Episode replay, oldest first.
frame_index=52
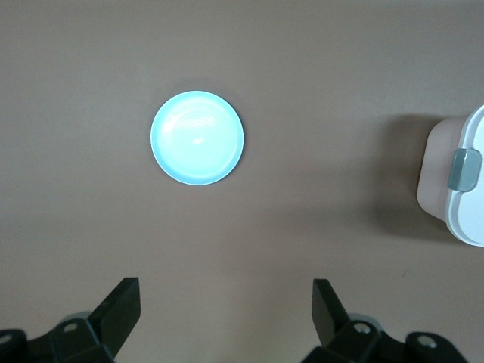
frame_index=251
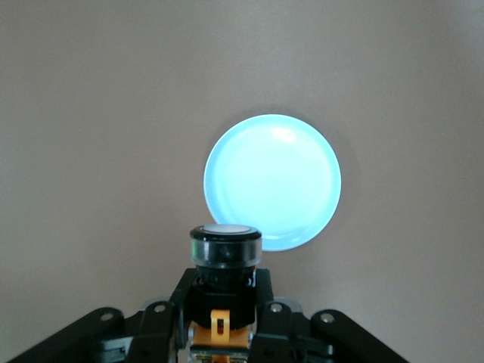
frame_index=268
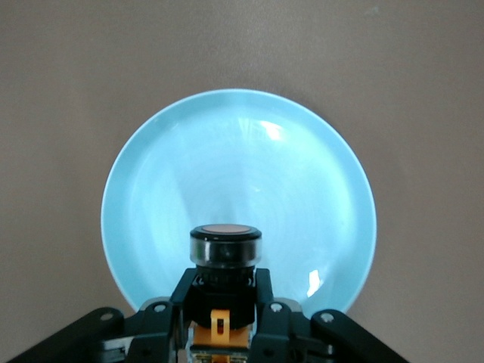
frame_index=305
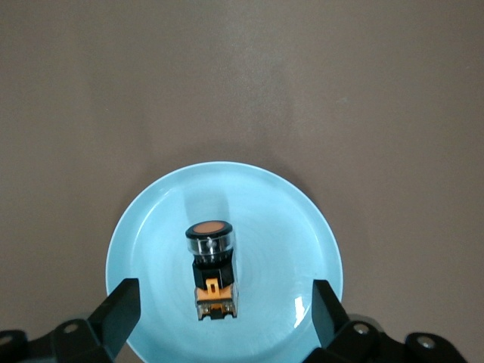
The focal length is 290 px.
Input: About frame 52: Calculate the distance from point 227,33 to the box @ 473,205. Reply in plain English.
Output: The straight-line distance between point 227,33 and the box @ 473,205 is 20.5 inches.
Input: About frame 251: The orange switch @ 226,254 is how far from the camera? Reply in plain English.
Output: The orange switch @ 226,254 has a depth from the camera of 5.3 inches.
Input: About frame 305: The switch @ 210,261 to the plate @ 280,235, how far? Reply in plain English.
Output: As the crow flies, the switch @ 210,261 to the plate @ 280,235 is 2.4 inches.
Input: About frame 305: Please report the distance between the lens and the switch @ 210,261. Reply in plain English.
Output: Relative to the camera, the switch @ 210,261 sits at a depth of 8.2 inches.
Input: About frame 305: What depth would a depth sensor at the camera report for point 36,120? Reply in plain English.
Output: From the lens, point 36,120 is about 9.6 inches away.
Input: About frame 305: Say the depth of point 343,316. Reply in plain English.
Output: Judging by eye, point 343,316 is 4.6 inches from the camera.
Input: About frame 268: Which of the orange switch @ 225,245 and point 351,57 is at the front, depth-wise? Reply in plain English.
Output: Between the orange switch @ 225,245 and point 351,57, the one more in the foreground is the orange switch @ 225,245.
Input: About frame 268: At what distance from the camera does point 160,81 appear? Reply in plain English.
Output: The camera is separated from point 160,81 by 8.2 inches.
